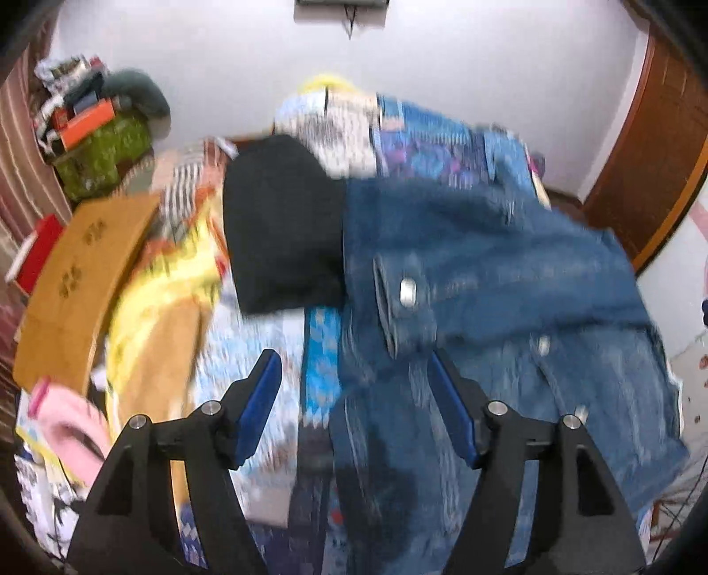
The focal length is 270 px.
- camera range to point (335, 81) (centimetres): 105.4
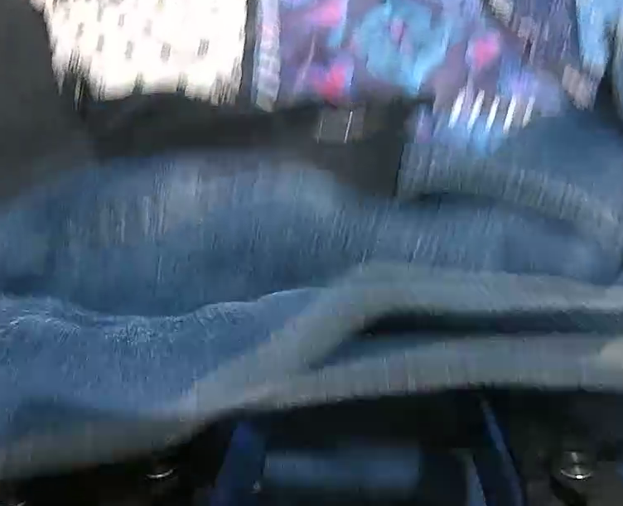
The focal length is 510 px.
- camera range to point (543, 60) (centimetres): 27.6
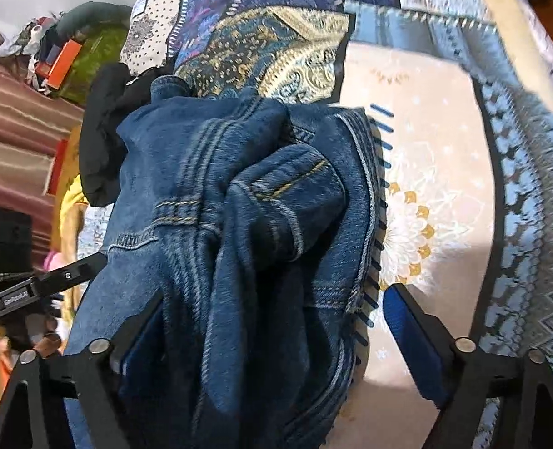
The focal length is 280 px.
- camera range to point (467, 154) (centimetres): 11.7
